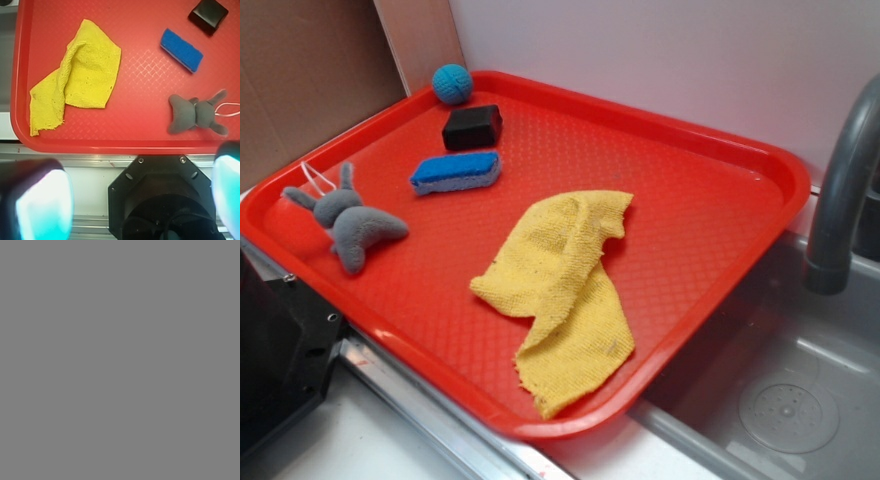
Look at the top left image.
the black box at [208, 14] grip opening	4.4 cm
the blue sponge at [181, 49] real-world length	6.9 cm
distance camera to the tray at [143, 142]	28.7 cm
